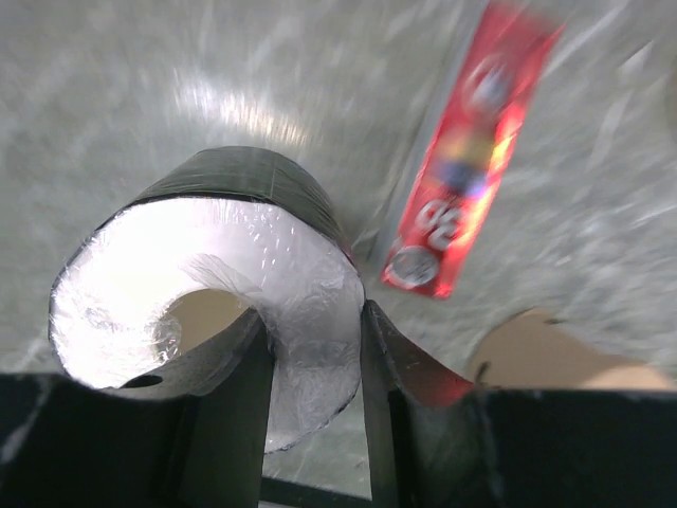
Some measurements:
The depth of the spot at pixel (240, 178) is 14cm.
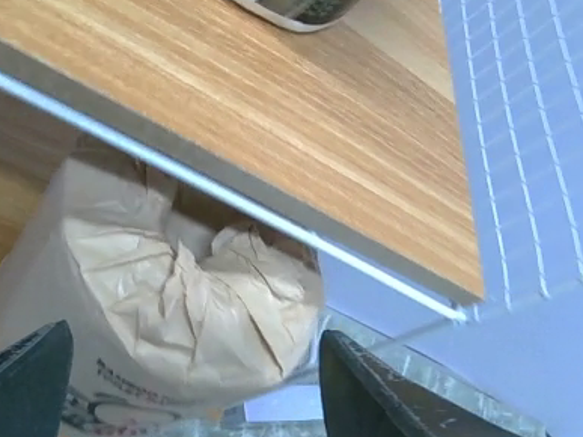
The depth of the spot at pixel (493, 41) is 27cm.
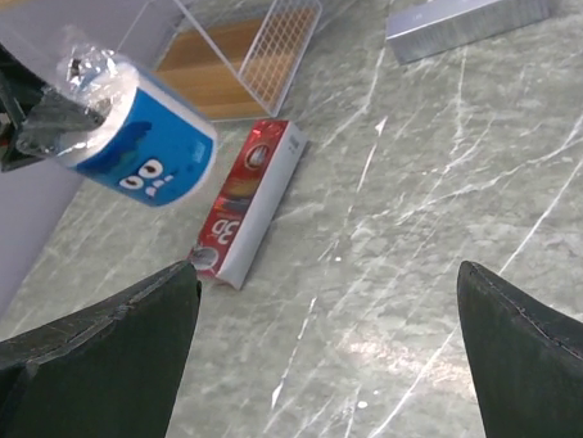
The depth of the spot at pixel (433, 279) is 44cm.
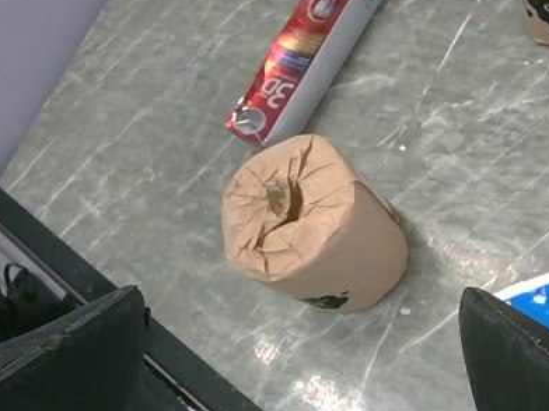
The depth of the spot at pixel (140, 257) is 59cm.
